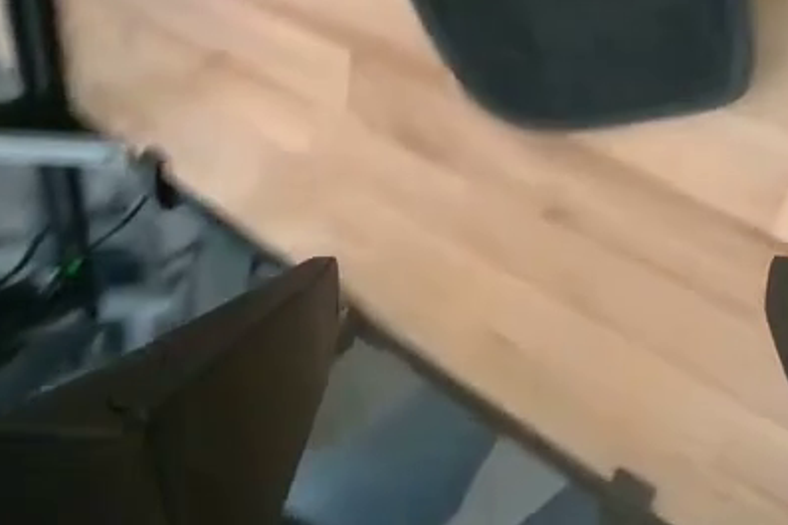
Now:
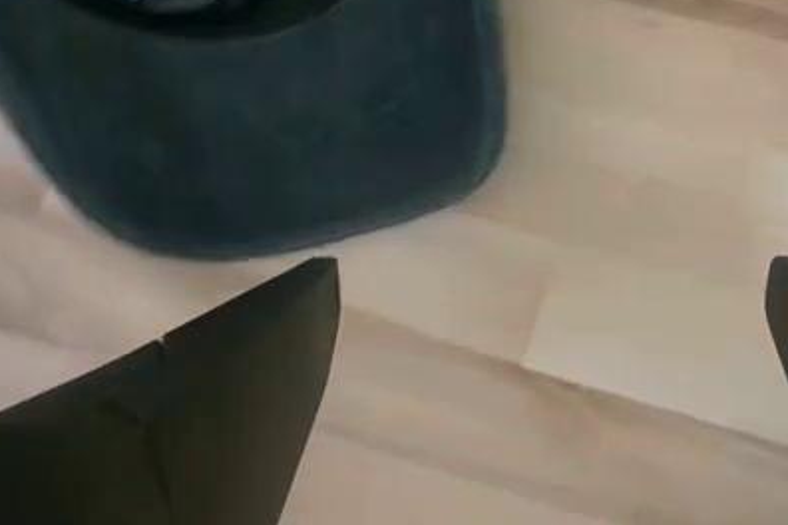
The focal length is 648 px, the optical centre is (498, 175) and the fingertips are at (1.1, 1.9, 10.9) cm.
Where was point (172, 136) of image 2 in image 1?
[524, 47]
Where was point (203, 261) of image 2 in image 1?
[545, 132]
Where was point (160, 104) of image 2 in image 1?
[517, 24]
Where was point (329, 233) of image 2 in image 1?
[628, 121]
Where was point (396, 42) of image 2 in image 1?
out of view
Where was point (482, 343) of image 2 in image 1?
[741, 213]
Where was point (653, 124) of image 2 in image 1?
out of view
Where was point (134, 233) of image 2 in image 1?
[501, 110]
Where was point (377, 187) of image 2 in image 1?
[663, 91]
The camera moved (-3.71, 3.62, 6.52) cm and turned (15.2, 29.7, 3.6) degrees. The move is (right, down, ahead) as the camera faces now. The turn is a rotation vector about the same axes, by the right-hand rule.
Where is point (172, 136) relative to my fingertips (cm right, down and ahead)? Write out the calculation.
In image 1: (524, 47)
Lens distortion: small
Without the rotation = (524, 47) rotated by (-15.2, -29.7, -3.6) degrees = (159, 230)
Disparity in y = 230 - 136 = 94 px
Pixels from centre = 230 - 175 = 55 px
Depth = (focal length * move down - pixels from centre * move ahead) / disparity = (648 * 3.62 - 55 * 6.52) / 94 = (2345.76 - 358.6) / 94 = 1987.16 / 94 = 21.1 cm
Right of the camera = (x - centre x) * depth / focal length = (172 - 498) * 21.1 / 648 = -10.6 cm
Down from the camera = (y - centre y) * depth / focal length = (136 - 175) * 21.1 / 648 = -1.3 cm
Offset = (right, down, depth) - fingertips = (-10.6, -1.3, 21.1) - (1.1, 1.9, 10.9) = (-11.7, -3.2, 10.2) cm
Between the fingers? no
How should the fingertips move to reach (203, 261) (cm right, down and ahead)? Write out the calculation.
In image 1: (545, 132)
Lens distortion: small
Without the rotation = (545, 132) rotated by (-15.2, -29.7, -3.6) degrees = (186, 323)
Disparity in y = 323 - 261 = 62 px
Pixels from centre = 323 - 175 = 148 px
Depth = (focal length * move down - pixels from centre * move ahead) / disparity = (648 * 3.62 - 148 * 6.52) / 62 = (2345.76 - 964.96) / 62 = 1380.8 / 62 = 22.3 cm
Right of the camera = (x - centre x) * depth / focal length = (203 - 498) * 22.3 / 648 = -10.2 cm
Down from the camera = (y - centre y) * depth / focal length = (261 - 175) * 22.3 / 648 = 3.0 cm
Offset = (right, down, depth) - fingertips = (-10.2, 3.0, 22.3) - (1.1, 1.9, 10.9) = (-11.3, 1.1, 11.4) cm
Between the fingers? no
